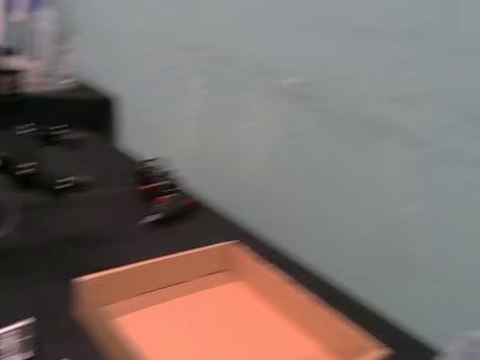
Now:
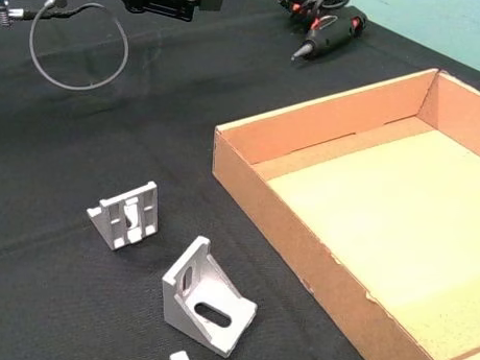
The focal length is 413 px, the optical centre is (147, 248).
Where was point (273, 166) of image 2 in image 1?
[125, 305]
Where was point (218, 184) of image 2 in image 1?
[82, 318]
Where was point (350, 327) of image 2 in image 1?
out of view
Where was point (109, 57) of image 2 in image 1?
[2, 212]
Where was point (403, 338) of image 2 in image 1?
out of view
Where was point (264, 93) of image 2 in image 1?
[123, 248]
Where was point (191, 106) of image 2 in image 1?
[67, 256]
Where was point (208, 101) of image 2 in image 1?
[80, 253]
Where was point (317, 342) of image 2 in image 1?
out of view
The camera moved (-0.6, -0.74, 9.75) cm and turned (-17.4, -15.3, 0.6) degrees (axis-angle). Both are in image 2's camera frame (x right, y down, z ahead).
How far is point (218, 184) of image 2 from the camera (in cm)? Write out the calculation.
Match in image 1: (82, 318)
Lens distortion: small
Without the rotation = (82, 318) rotated by (17.4, 15.3, -0.6) degrees = (194, 191)
Parallax in x = 194 - 218 = -24 px
Pixels from centre = 194 - 147 = 47 px
Depth = (focal length * move right - pixels from centre * move ahead) / parallax = (413 * (-0.6) - 47 * 9.75) / (-24) = (-247.8 - 458.25) / (-24) = -706.05 / (-24) = 29.4 cm
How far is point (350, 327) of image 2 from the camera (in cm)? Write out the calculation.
Match in image 1: out of view, so can't triangulate
Estimated depth: about 21.0 cm
